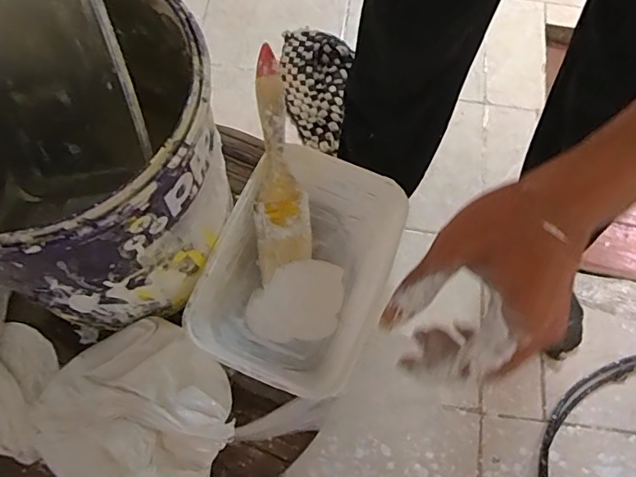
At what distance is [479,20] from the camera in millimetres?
591

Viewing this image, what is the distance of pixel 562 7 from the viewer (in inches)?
43.80

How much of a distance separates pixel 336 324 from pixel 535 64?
93.0cm

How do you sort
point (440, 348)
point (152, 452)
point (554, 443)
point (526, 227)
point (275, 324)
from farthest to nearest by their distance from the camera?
point (554, 443), point (275, 324), point (152, 452), point (440, 348), point (526, 227)

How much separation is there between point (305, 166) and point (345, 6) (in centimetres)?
83.8

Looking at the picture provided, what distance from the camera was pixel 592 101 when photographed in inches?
18.93

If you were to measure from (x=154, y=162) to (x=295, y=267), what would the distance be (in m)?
0.181

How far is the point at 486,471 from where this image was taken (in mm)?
775

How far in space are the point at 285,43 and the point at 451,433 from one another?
798mm

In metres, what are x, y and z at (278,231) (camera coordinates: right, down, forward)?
(-0.030, -0.005, 0.389)

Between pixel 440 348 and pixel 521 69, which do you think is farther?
pixel 521 69

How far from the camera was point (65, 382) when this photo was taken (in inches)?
13.85

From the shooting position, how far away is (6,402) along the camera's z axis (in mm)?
348

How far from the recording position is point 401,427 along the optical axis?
2.605 feet

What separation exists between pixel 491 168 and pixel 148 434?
0.812 meters

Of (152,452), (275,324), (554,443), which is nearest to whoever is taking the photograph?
(152,452)

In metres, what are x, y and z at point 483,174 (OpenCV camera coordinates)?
(0.313, -0.120, 0.959)

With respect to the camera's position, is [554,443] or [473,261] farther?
[554,443]

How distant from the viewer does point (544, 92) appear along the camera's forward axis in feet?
3.459

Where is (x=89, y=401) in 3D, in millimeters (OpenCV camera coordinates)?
(-149, 106, 332)

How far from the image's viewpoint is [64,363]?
1.230 ft

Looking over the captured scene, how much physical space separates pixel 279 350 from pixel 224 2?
0.922m

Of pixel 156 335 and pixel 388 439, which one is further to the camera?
pixel 388 439
